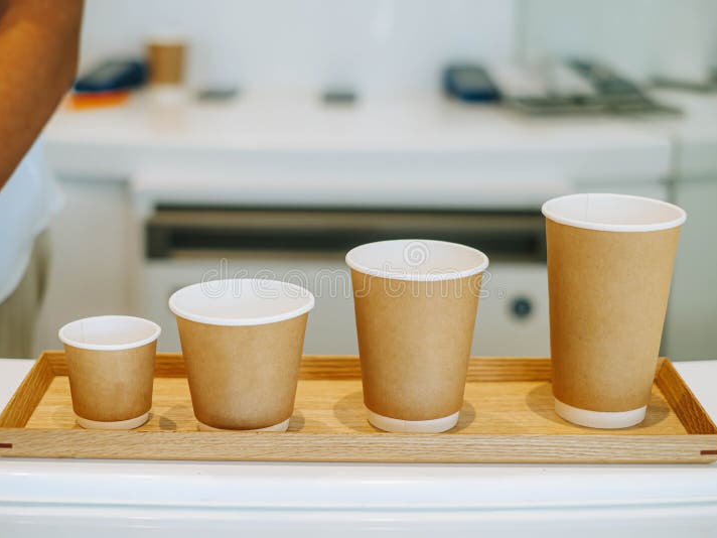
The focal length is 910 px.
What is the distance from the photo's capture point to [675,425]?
609 mm

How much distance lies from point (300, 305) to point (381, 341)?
54 millimetres

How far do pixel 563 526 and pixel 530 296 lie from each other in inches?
40.1

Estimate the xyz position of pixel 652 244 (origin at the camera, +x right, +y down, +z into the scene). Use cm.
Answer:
(18, -1, 55)

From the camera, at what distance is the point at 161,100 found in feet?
6.07

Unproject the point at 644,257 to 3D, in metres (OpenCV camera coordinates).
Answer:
(0.17, -0.01, 0.55)

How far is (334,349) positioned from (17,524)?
1.03 metres

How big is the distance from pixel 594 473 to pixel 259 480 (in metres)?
0.20

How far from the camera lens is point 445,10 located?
205 cm

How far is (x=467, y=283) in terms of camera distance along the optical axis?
544mm

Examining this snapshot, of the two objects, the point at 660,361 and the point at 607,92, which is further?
the point at 607,92

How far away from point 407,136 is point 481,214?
181 mm

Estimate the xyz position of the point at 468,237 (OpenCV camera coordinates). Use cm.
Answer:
(18, -5, 151)

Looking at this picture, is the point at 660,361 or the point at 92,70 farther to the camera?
the point at 92,70

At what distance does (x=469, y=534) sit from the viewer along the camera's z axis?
0.53m

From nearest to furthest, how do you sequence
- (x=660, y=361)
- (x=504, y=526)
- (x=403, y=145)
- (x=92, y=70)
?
(x=504, y=526)
(x=660, y=361)
(x=403, y=145)
(x=92, y=70)

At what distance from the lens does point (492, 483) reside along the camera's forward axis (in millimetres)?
539

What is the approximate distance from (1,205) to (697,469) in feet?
2.54

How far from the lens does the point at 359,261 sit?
59 cm

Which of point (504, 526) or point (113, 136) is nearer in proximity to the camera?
point (504, 526)

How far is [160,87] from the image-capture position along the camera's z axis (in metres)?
1.89

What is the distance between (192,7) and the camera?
203 centimetres

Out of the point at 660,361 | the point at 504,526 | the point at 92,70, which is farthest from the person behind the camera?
the point at 92,70
